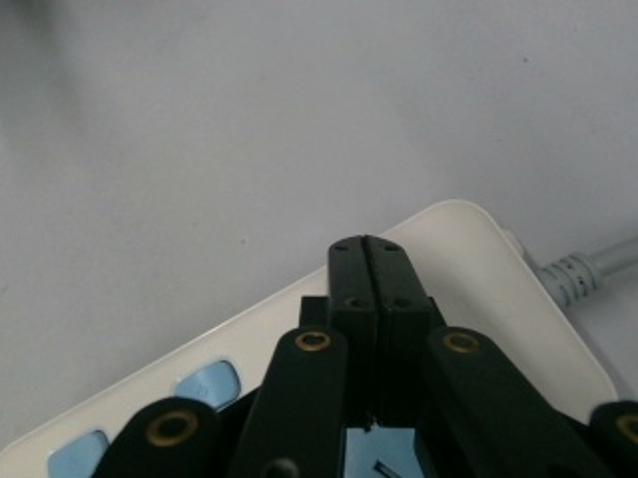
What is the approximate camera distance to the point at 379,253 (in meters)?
0.09

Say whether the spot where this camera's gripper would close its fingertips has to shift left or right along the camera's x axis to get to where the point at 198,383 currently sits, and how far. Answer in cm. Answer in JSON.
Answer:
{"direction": "left", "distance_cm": 4.2}

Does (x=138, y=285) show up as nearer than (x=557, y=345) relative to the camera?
No

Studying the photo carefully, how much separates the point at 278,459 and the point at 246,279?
0.12 meters

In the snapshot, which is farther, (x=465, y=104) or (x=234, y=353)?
(x=465, y=104)

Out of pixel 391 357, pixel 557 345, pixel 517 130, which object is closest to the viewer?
pixel 391 357

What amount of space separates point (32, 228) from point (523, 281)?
196mm

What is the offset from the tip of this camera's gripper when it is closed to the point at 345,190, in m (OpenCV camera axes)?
(0.001, -0.025, 0.049)

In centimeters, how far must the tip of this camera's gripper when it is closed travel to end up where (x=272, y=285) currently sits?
5.2

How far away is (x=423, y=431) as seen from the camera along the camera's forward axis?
71mm

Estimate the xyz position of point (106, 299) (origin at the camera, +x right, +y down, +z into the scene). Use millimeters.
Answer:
(-84, 24, 170)

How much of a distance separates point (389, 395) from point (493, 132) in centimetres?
11.6

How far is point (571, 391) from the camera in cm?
10.1

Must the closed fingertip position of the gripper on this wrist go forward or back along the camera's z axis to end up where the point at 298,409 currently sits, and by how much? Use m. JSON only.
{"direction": "back", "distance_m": 0.059}

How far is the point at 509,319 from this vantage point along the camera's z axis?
4.29 inches

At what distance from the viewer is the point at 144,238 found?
6.91 inches

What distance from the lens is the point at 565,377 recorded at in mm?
102

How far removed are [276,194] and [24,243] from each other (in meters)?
0.12

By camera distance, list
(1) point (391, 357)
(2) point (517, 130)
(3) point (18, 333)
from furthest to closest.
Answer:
(3) point (18, 333)
(2) point (517, 130)
(1) point (391, 357)

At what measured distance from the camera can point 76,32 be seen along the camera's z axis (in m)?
0.22

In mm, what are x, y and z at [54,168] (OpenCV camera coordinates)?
(-121, -33, 198)

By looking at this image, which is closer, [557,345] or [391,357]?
[391,357]

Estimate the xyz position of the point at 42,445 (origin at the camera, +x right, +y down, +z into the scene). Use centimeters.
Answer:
(-8.1, 6.1, 12.6)

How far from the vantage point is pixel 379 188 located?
6.26 inches

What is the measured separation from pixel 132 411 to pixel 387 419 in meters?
0.08

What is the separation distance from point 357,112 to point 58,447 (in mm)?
150

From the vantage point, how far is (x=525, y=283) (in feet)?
0.36
